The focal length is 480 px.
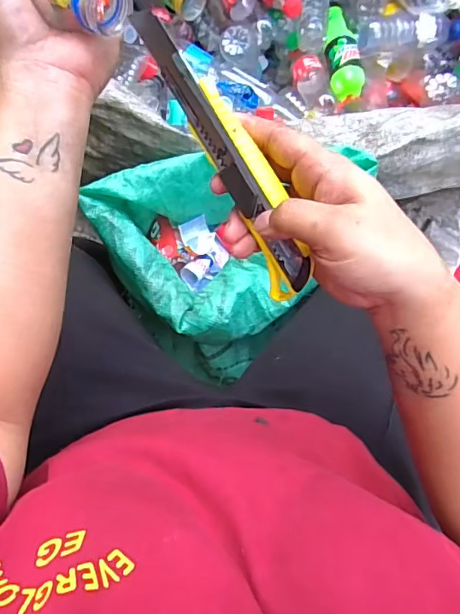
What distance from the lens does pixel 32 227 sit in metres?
0.27

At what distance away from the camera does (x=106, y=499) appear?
241 millimetres

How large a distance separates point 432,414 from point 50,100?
0.918ft

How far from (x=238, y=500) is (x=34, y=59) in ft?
0.88

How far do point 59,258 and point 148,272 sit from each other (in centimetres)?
24.6

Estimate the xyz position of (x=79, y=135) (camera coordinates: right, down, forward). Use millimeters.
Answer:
(-89, -101, 281)

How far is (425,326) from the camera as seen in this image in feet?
0.85

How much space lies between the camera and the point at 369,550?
238mm

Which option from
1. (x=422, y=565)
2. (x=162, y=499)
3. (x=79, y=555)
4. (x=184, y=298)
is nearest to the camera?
(x=79, y=555)

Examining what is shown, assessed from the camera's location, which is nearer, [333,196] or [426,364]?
[333,196]

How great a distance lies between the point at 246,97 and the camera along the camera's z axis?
2.816 ft

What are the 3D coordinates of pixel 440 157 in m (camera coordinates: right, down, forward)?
(0.260, -0.185, 0.628)

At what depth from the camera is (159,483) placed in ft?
0.88

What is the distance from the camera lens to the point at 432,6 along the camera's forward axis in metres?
0.87

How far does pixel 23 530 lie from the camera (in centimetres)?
21.9

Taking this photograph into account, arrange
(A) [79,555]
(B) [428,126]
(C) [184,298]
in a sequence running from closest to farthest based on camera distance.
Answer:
(A) [79,555] → (C) [184,298] → (B) [428,126]

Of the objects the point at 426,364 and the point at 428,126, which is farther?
the point at 428,126

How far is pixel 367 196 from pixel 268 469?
17.1 centimetres

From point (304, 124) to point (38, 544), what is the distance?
572 millimetres

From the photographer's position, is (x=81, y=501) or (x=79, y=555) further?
(x=81, y=501)

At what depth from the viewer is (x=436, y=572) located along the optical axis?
222 mm

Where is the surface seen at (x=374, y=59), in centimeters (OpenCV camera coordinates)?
(24.5, -42.2, 85.8)

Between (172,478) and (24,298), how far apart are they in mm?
134
